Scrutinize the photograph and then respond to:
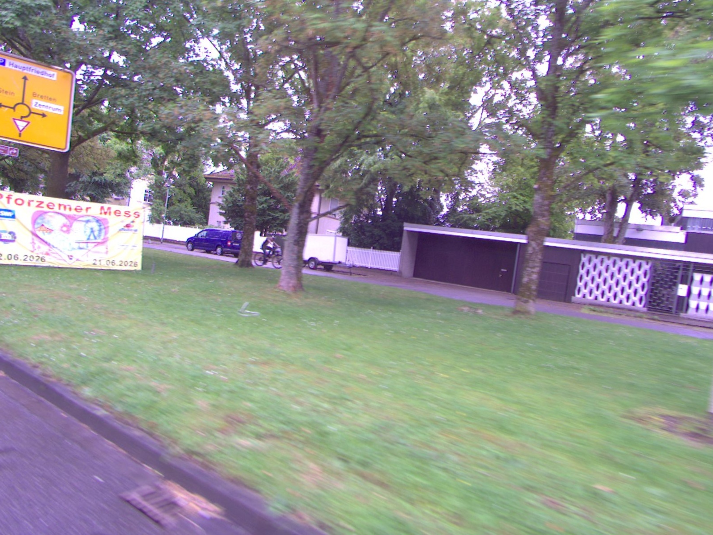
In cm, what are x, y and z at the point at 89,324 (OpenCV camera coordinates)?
(-374, 78, 644)

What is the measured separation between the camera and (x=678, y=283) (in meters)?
20.9

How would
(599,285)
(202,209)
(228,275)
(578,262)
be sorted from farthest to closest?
(202,209), (599,285), (578,262), (228,275)

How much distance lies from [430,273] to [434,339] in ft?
74.2

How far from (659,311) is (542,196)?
1634cm

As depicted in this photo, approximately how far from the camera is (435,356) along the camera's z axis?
6.21m

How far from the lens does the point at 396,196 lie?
3060cm

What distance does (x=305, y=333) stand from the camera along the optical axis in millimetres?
7007

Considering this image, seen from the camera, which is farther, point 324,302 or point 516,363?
point 324,302

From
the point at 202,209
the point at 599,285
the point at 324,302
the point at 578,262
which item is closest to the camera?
the point at 324,302

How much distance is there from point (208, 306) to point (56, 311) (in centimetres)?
235

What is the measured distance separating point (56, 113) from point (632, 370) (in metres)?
14.2

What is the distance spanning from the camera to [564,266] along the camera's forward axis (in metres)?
23.7

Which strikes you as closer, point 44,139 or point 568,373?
point 568,373

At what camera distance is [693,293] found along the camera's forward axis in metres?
20.5

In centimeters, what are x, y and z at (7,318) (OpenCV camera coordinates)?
(-473, 68, 628)

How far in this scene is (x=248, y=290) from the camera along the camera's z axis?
1095cm

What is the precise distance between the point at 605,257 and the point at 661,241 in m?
6.65

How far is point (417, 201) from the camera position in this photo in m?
30.4

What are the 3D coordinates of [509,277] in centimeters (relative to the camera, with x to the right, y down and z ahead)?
(957, 57, 2698)

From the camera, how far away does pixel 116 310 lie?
24.5 ft

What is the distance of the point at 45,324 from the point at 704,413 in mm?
8273
